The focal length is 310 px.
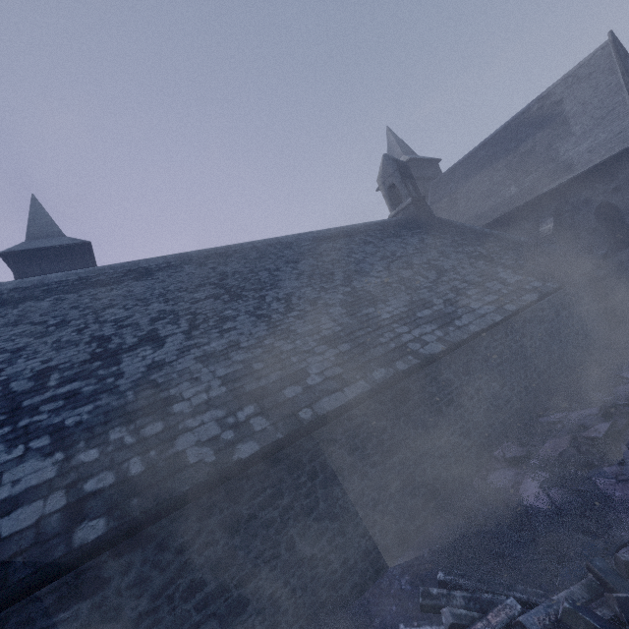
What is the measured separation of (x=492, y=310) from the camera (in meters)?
9.15

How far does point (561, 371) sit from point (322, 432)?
8.70 meters

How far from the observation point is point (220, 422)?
17.4 ft

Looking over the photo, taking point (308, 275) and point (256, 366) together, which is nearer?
point (256, 366)

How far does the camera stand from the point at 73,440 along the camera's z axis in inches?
191

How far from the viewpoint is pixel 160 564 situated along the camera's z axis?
4074mm

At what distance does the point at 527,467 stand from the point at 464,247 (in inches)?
390

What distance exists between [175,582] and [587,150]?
895 inches

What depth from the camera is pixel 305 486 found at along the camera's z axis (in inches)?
205

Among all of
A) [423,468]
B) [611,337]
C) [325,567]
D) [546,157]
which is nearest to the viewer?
[325,567]

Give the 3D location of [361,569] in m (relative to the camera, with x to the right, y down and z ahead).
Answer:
(0.78, 4.27, 5.27)

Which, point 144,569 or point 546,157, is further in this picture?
point 546,157

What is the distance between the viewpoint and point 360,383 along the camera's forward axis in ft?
20.4

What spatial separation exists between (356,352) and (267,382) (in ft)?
7.06

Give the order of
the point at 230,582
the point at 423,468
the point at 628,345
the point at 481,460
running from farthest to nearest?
the point at 628,345 → the point at 481,460 → the point at 423,468 → the point at 230,582

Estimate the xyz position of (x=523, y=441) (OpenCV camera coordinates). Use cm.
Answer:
(476, 290, 717)

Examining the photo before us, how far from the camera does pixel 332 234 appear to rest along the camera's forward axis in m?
15.0

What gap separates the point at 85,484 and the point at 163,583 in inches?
65.8

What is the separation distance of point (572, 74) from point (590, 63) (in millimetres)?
849

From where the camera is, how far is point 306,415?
5.48 metres

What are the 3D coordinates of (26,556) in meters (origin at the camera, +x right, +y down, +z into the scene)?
(-3.27, 2.74, 3.56)

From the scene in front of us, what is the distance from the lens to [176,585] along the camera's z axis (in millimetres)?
4094

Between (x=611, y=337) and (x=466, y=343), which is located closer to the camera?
(x=466, y=343)
